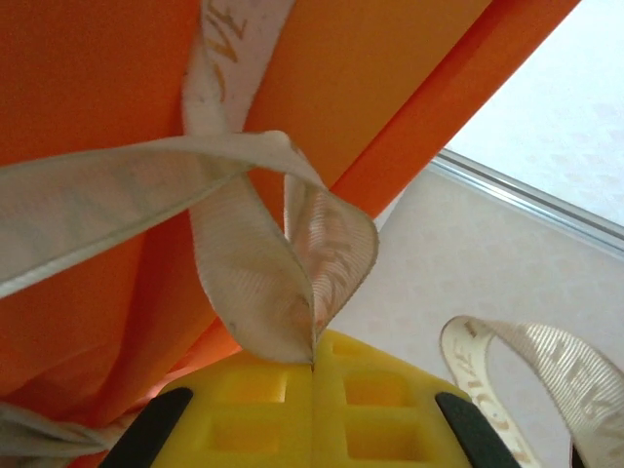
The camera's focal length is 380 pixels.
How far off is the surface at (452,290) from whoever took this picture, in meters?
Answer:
Close to 0.68m.
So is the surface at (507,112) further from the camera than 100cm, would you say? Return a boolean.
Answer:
False
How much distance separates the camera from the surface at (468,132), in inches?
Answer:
26in, roughly.
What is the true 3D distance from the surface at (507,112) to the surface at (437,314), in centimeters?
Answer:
About 35cm, straight-line.
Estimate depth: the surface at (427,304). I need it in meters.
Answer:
Approximately 0.68m.
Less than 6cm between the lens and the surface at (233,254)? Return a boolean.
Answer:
False
